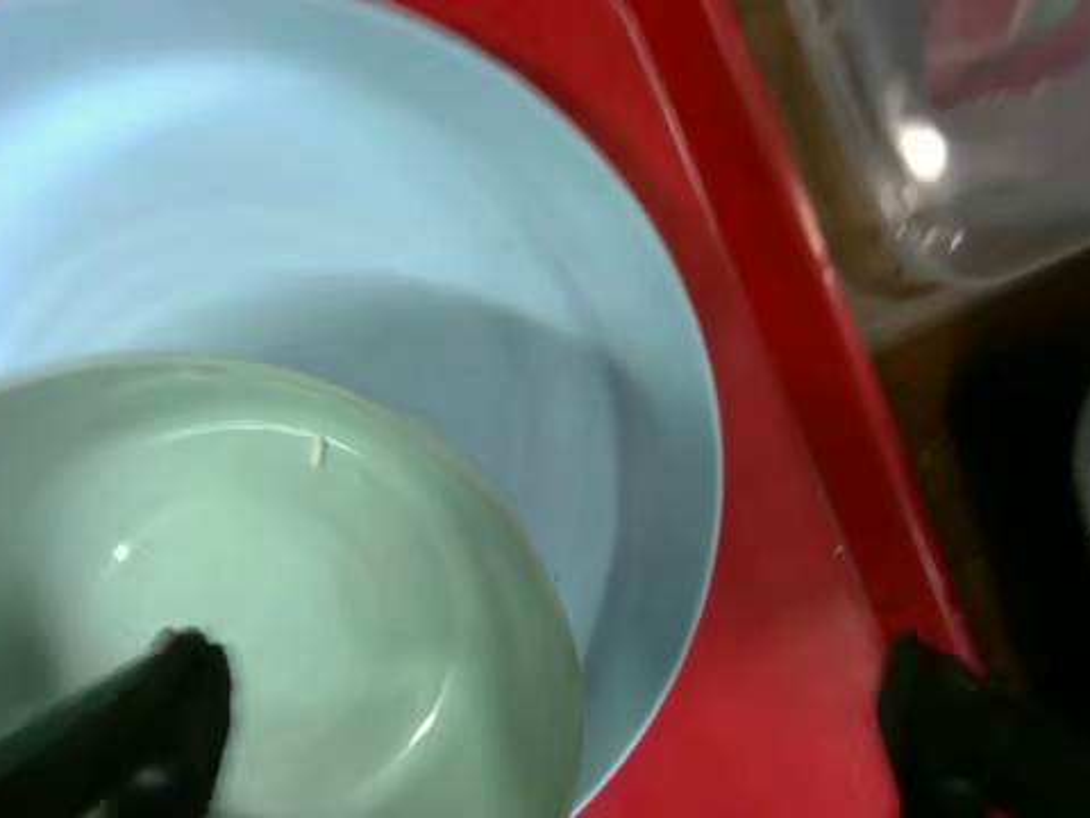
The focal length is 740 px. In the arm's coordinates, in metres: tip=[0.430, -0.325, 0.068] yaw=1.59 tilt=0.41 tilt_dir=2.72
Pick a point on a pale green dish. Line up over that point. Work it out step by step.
Pale green dish: pixel (132, 498)
Spot straight below the gripper: (500, 552)
Error right in the image ≈ -0.069 m
Error up in the image ≈ 0.013 m
Image right, in the arm's axes = (cos(yaw), sin(yaw)) = (cos(1.59), sin(1.59)) = (-0.019, 1.000)
Image up, in the arm's axes = (-sin(yaw), cos(yaw)) = (-1.000, -0.019)
Move = error right · image right + error up · image up = -0.069 · (-0.019, 1.000) + 0.013 · (-1.000, -0.019) = (-0.012, -0.069) m
Goal = tip + move = (0.430, -0.325) + (-0.012, -0.069) = (0.418, -0.394) m
Length of the move = √((-0.012)² + (-0.069)²) = 0.070 m
Already lined up (within 0.02 m)? 0.070 ≥ 0.02, so no
